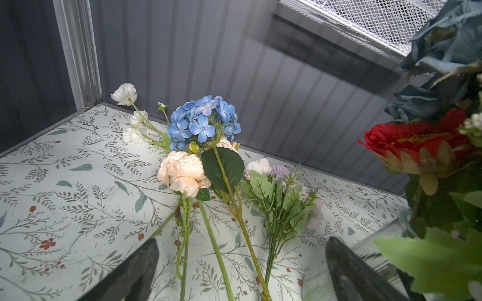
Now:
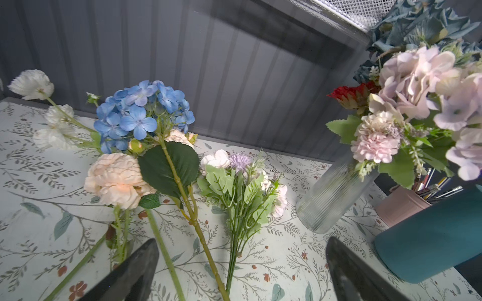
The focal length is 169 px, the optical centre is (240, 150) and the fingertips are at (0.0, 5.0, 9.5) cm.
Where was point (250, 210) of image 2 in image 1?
[287, 217]
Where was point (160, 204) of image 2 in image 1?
[209, 198]
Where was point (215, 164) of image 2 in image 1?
[259, 170]
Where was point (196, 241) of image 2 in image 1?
[238, 236]
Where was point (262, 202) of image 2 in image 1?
[299, 210]
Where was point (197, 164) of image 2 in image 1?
[242, 169]
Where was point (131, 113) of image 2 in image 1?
[199, 120]
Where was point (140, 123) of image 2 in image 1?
[203, 129]
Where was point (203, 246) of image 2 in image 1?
[246, 240]
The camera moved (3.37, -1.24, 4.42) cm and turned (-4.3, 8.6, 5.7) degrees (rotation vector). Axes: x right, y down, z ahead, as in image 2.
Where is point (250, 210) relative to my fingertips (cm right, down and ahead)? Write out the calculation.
Same point in image 1: (287, 217)
Lens distortion: small
With the camera's turn undone = (287, 217) rotated by (4.3, -8.6, -5.7) degrees = (265, 197)
Disparity in x = 265 - 250 = 15 px
Pixels from centre = 265 - 240 = 25 px
Depth = (focal length * move right - pixels from centre * move ahead) / disparity = (169 * 3.37 - 25 * 4.42) / 15 = (569.53 - 110.5) / 15 = 459.03 / 15 = 30.6 cm
Right of the camera ~ 1.7 cm
Down from the camera ~ 10.3 cm
Offset = (right, down, depth) - fingertips = (1.7, 10.3, 30.6) - (0.0, 5.0, 9.5) = (1.7, 5.3, 21.1) cm
Between the fingers? no
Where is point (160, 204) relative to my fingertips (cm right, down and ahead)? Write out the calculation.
Same point in image 1: (209, 198)
Lens distortion: small
With the camera's turn undone = (209, 198) rotated by (4.3, -8.6, -5.7) degrees = (187, 190)
Disparity in x = 187 - 160 = 27 px
Pixels from centre = 187 - 240 = -53 px
Depth = (focal length * move right - pixels from centre * move ahead) / disparity = (169 * 3.37 - (-53) * 4.42) / 27 = (569.53 - (-234.26)) / 27 = 803.79 / 27 = 29.8 cm
Right of the camera ~ -14.2 cm
Down from the camera ~ 8.9 cm
Offset = (right, down, depth) - fingertips = (-14.2, 8.9, 29.8) - (0.0, 5.0, 9.5) = (-14.2, 3.9, 20.3) cm
Between the fingers? no
